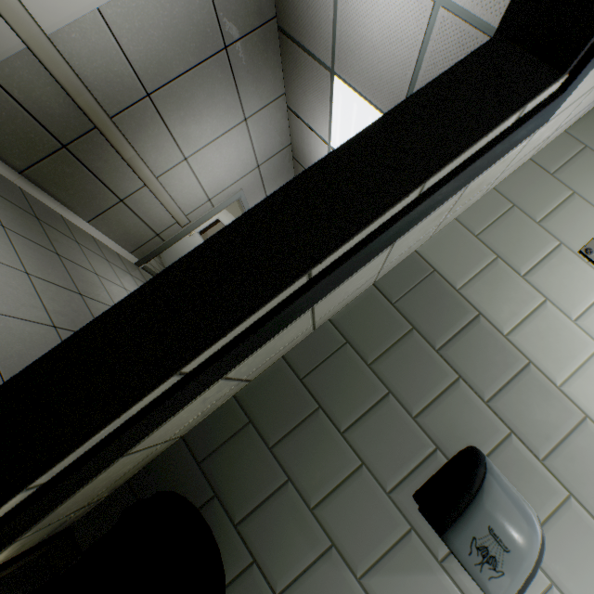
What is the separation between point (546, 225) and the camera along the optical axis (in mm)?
1321

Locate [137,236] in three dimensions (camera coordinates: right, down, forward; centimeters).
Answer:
(-241, -92, 450)

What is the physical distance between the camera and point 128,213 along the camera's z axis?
13.4 feet

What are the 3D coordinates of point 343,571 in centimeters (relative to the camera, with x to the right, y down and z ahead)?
(16, 93, 101)

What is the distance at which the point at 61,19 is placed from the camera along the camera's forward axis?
2322 mm

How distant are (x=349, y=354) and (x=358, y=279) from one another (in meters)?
0.35

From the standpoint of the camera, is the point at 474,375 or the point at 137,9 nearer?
the point at 474,375

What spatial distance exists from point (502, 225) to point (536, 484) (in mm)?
1030

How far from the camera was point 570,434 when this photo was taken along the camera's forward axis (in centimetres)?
108

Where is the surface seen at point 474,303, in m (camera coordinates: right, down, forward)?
(0.74, 0.03, 1.24)

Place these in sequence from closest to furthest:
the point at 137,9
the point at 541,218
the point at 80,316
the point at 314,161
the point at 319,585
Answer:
the point at 319,585
the point at 541,218
the point at 80,316
the point at 137,9
the point at 314,161

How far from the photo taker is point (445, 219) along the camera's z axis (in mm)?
1235

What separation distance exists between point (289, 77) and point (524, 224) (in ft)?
12.3

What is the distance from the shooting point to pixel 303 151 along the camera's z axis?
4.88m

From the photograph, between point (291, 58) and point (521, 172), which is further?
point (291, 58)

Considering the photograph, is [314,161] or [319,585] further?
[314,161]

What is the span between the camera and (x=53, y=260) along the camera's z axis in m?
2.59

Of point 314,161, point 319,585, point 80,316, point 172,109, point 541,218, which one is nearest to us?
point 319,585

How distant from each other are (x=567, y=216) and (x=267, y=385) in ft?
4.97

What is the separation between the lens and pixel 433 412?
1.13m

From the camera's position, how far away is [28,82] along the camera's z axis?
98.0 inches

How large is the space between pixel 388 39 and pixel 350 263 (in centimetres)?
270

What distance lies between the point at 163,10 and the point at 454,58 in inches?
101
